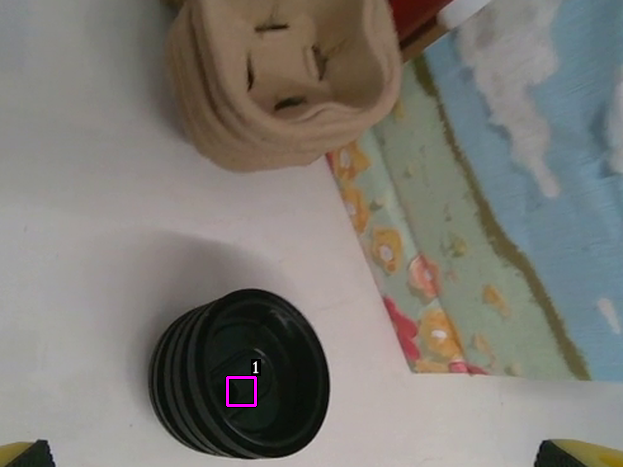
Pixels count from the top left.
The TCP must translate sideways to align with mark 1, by 25 millimetres to the left.
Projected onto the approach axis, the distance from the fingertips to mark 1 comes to 154 millimetres.
